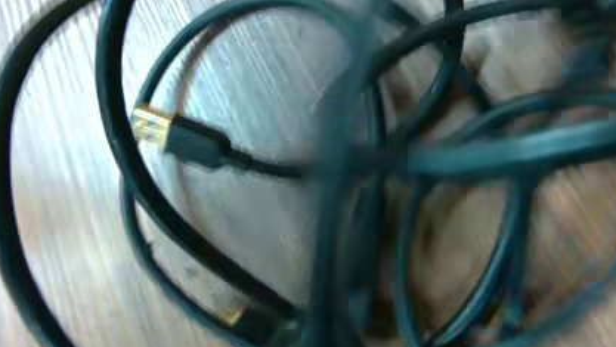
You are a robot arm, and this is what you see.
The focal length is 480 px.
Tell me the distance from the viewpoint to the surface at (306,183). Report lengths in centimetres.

It's roughly 17.0 cm from the lens.

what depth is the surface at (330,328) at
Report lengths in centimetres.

Close to 7.9 cm.

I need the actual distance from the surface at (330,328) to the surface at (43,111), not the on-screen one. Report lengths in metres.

It's about 0.223 m.

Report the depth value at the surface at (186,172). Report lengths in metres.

About 0.198 m from the camera.

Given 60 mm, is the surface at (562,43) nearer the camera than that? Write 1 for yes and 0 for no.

0

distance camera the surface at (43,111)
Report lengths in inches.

I'd estimate 9.6 in.

